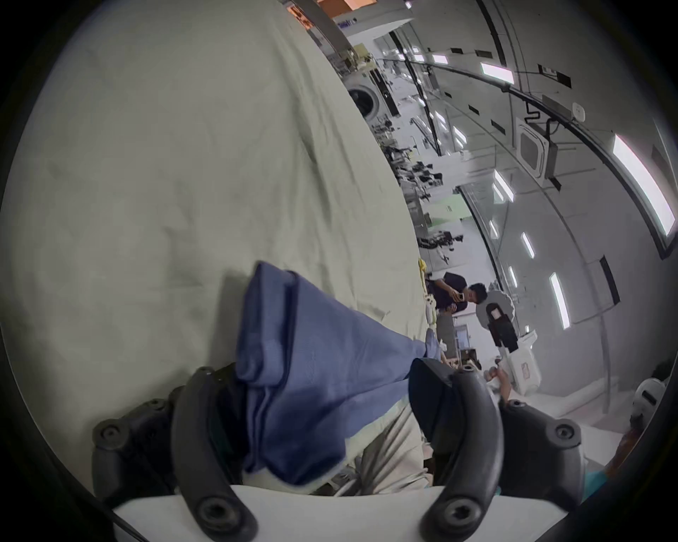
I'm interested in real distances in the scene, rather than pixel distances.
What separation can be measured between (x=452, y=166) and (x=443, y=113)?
306.7 centimetres

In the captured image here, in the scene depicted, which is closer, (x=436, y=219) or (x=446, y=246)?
(x=446, y=246)

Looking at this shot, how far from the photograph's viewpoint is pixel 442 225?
5057 millimetres

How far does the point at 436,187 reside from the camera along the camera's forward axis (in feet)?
21.64

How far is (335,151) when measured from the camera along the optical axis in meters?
0.25

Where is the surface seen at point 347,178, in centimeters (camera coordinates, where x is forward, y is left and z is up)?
(27.3, -1.1, 13.7)

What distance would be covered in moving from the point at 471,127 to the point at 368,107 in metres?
7.67

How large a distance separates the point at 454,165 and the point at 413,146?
1.94 metres

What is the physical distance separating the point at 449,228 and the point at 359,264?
5734 mm

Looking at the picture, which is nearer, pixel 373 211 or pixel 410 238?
pixel 373 211

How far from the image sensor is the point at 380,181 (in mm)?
543

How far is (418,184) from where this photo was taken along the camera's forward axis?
4685 millimetres

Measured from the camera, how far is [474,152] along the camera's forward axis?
17.639ft

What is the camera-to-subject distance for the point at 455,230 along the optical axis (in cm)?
487.2

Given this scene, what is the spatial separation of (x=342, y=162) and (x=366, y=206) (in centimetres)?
9.5

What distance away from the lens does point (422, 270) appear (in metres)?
1.04

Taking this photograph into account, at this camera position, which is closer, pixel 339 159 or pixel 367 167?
pixel 339 159

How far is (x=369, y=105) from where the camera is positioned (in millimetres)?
1581

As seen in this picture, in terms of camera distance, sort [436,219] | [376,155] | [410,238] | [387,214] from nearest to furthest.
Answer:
[387,214], [376,155], [410,238], [436,219]

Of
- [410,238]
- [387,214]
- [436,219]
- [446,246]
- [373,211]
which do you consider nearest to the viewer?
[373,211]

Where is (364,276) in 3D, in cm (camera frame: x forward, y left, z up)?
(26.7, -3.4, -0.6)

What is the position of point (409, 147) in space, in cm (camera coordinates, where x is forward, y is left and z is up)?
(680.2, -283.5, 503.5)

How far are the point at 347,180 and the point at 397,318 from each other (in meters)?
0.28
